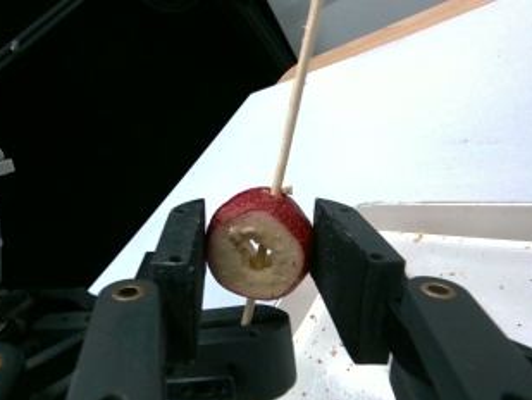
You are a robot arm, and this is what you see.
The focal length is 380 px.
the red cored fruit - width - 0.024 m
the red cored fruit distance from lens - 0.085 m
